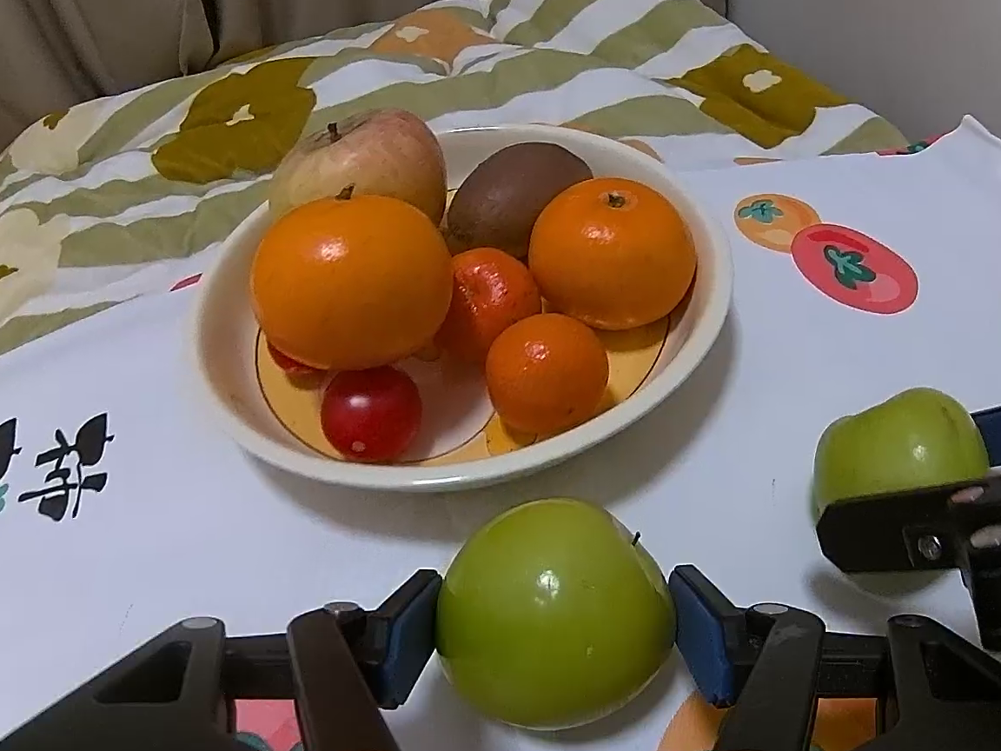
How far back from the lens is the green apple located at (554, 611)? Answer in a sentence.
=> The estimated depth of the green apple located at (554, 611) from the camera is 120 millimeters.
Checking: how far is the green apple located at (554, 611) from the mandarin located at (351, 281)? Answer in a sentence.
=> The green apple located at (554, 611) and the mandarin located at (351, 281) are 102 millimeters apart.
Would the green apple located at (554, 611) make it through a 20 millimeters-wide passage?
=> nope
